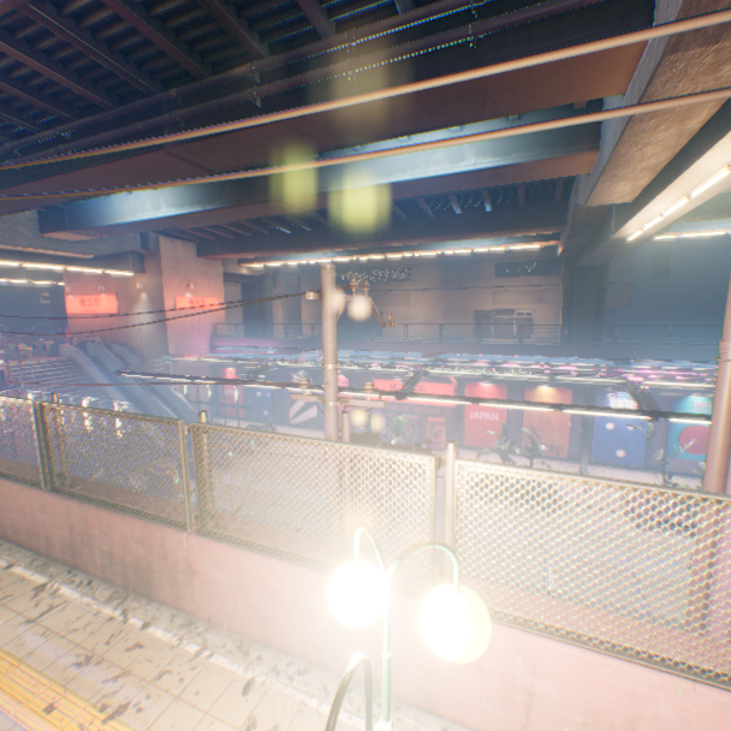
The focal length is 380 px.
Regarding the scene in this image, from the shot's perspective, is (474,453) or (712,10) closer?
(712,10)

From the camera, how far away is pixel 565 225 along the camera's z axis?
71.1 feet

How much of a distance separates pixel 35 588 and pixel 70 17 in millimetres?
10927

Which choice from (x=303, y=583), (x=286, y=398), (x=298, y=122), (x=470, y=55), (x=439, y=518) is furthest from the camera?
(x=286, y=398)

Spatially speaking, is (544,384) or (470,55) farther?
(544,384)

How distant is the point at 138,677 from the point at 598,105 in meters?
15.7

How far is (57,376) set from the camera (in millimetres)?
25510

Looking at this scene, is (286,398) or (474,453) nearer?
(474,453)

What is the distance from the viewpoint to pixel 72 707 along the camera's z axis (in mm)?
3202

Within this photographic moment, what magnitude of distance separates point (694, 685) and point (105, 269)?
33.0 meters

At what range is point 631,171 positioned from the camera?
10695mm

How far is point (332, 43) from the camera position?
8212mm

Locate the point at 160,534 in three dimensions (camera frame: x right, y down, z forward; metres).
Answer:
(-2.25, 1.86, 4.17)

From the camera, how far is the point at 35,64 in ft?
30.2

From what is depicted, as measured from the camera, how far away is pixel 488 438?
25384mm

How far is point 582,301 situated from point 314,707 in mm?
33151

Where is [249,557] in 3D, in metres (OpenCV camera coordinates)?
(-1.13, 1.86, 3.69)

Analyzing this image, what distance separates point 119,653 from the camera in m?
3.73

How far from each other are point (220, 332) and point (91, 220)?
15.4 m

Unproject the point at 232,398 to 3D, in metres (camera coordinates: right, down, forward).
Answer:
(-11.63, 2.91, 33.44)

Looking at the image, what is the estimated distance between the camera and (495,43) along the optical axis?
7.38 meters

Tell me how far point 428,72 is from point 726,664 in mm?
9597

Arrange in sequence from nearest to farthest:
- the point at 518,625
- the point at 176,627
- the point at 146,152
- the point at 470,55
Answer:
the point at 518,625 → the point at 176,627 → the point at 470,55 → the point at 146,152
